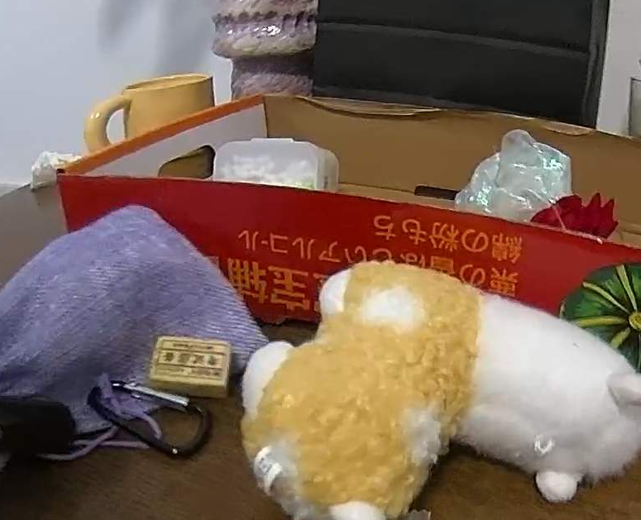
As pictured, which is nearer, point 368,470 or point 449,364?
point 368,470

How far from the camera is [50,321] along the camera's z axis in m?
0.21

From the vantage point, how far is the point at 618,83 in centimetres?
53.6

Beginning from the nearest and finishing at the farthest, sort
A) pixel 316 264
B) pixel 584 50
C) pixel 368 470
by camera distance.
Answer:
pixel 368 470 < pixel 316 264 < pixel 584 50

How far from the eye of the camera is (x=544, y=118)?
47.7cm

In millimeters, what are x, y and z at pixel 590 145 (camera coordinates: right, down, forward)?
(179, -86, 388)

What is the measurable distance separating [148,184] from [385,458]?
0.18 meters

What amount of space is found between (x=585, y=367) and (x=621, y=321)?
0.05 m

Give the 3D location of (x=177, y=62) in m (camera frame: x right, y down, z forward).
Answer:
(-0.203, -0.288, 0.832)

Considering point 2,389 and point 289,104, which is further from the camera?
point 289,104

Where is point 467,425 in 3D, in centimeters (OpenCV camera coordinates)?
(4.5, 5.0, 18.0)

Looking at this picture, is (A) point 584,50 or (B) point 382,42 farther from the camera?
(B) point 382,42

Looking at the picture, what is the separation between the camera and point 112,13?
0.87m

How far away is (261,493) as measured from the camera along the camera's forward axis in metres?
0.19

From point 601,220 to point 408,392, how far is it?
19.0cm

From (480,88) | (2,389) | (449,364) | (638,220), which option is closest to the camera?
(449,364)

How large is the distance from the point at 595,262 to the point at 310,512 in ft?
0.44

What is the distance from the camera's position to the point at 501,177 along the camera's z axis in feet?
1.17

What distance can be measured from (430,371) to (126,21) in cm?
85.6

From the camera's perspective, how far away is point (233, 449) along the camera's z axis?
0.697 feet

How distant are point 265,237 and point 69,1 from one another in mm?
874

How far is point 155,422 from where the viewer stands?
0.23 metres

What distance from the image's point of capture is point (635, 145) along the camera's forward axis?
1.231 feet
